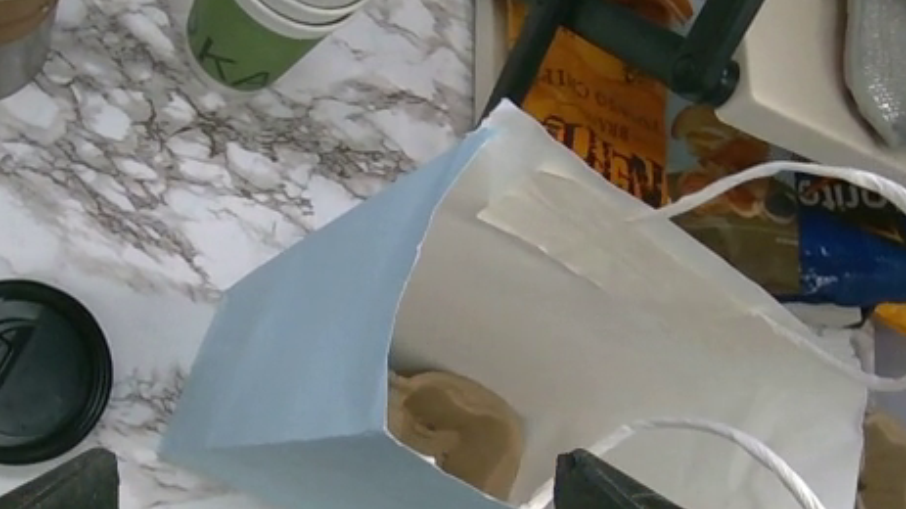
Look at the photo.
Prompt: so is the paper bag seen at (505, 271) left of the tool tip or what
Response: no

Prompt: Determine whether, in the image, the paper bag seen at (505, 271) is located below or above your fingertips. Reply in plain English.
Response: The paper bag seen at (505, 271) appears above the fingertips in the image.

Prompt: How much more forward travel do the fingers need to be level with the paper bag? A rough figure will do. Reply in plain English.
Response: Still 7 inches.

